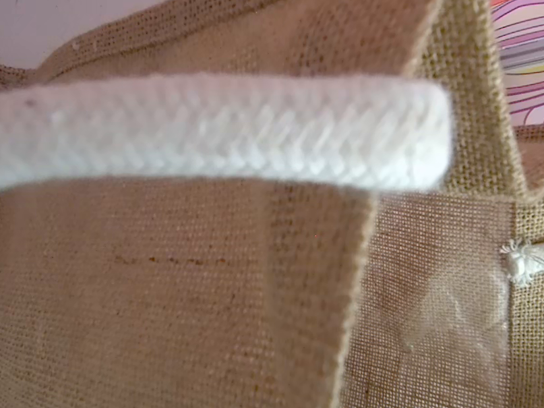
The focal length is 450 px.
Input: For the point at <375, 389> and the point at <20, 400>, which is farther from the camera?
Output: the point at <375, 389>
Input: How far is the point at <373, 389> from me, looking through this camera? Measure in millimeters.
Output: 262 millimetres
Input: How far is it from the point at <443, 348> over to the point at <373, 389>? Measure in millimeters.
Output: 46 millimetres
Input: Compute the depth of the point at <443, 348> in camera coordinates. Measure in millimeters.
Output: 251 millimetres
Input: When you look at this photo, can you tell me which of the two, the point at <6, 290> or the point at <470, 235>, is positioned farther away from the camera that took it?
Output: the point at <470, 235>
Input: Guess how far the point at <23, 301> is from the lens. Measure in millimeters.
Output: 185 millimetres
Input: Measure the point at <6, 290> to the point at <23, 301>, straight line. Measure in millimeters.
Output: 20 millimetres
